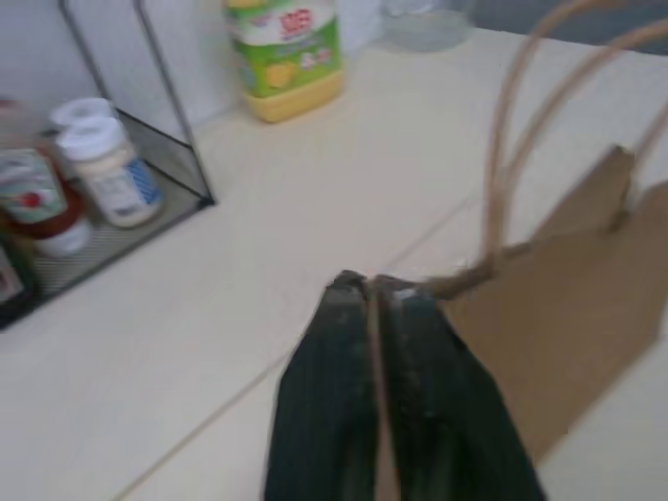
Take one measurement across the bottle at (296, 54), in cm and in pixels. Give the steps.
Actual span: about 13.9 cm
Endpoints: (235, 63), (339, 49)
Apparent span = sqrt((339 - 235)^2 + (63 - 49)^2) = 105 px
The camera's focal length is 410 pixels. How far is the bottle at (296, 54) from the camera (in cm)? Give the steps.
Distance = focal length * actual span / apparent span = 410 * 13.9 / 105 = 54.3 cm
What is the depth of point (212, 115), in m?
0.601
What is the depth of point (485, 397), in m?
0.062
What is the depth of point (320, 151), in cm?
49.8
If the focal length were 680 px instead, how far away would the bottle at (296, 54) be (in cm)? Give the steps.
Distance = focal length * actual span / apparent span = 680 * 13.9 / 105 = 90.0 cm
